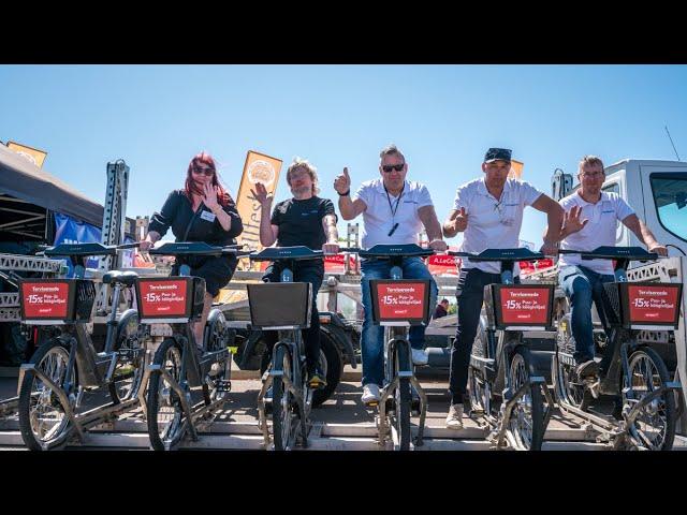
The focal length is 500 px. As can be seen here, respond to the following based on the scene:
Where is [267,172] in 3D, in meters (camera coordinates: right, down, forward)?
(-2.33, -2.62, 15.30)

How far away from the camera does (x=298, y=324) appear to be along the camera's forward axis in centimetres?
323

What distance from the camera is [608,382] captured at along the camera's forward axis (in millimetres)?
3445

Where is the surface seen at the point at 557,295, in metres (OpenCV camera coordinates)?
(2.23, 0.40, 5.17)

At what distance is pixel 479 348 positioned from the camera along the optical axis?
396 cm

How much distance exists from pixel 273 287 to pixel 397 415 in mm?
1127

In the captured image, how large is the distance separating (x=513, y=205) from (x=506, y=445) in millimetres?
1716

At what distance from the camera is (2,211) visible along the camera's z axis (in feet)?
23.1

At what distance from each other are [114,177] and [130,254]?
5.12 feet

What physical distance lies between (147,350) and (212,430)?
817 millimetres

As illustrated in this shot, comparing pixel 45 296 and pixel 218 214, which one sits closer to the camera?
pixel 45 296

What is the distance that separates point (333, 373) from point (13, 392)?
3517 millimetres

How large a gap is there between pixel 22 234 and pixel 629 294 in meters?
8.09

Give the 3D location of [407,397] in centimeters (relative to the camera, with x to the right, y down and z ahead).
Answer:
(38, 83, 294)

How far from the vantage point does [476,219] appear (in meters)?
3.81

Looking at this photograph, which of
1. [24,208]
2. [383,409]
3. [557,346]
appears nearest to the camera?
[383,409]

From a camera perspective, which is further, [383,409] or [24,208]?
[24,208]

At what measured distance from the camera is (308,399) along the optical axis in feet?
12.3

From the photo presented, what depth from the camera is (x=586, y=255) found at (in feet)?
11.3

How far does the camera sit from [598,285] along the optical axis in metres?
3.93

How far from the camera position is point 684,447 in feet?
10.7

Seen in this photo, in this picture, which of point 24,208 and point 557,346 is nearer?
point 557,346

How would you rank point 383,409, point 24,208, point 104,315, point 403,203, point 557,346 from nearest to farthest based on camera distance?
point 383,409 < point 403,203 < point 557,346 < point 104,315 < point 24,208
